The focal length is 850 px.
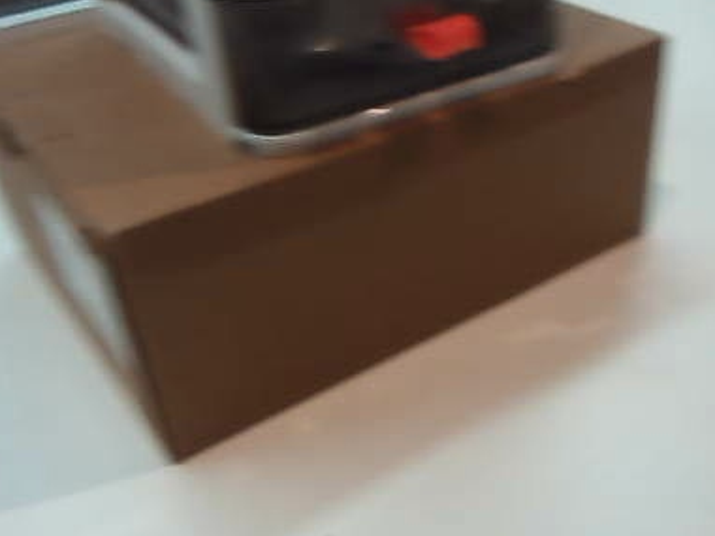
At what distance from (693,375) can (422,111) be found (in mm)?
136

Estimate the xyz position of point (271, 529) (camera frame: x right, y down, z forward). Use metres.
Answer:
(-0.026, 0.081, 0.264)

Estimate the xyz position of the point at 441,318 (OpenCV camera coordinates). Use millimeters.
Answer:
(33, 20, 335)

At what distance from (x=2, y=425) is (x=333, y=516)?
13.0 cm

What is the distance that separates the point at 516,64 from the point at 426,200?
0.189ft

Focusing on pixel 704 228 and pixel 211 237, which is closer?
pixel 211 237

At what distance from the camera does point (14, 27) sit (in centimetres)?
66.9

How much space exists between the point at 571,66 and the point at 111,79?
17.3 cm

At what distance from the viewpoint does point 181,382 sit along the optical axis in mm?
274

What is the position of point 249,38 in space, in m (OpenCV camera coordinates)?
(-0.032, -0.068, 0.256)

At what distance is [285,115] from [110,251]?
0.07 m

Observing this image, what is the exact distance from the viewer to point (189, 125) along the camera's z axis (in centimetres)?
29.4

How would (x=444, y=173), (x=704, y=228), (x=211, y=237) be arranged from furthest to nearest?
(x=704, y=228)
(x=444, y=173)
(x=211, y=237)

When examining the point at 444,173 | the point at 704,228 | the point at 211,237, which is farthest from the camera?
the point at 704,228

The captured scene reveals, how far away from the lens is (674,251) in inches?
14.61

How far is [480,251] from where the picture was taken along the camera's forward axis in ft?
1.09

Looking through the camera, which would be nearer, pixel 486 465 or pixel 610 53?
pixel 486 465

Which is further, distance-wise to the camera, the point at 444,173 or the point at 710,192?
the point at 710,192

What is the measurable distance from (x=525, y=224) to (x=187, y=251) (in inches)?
5.81

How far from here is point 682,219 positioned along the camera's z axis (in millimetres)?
391

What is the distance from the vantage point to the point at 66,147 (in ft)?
0.93

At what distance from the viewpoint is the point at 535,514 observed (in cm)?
26.0

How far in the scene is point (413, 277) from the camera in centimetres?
32.0
